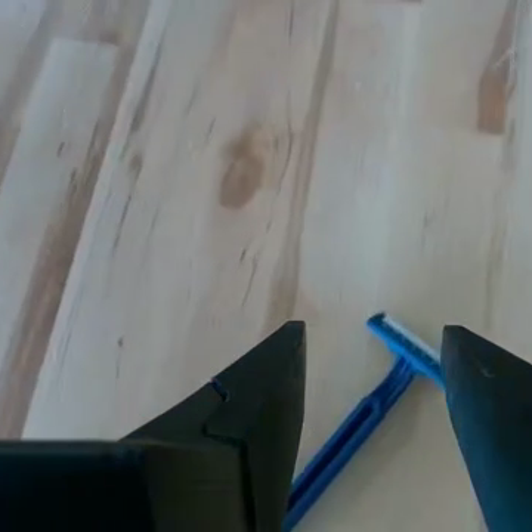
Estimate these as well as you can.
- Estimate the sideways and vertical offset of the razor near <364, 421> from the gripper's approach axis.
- Right: 0.1 inches / down: 2.4 inches
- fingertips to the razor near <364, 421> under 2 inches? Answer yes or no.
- No
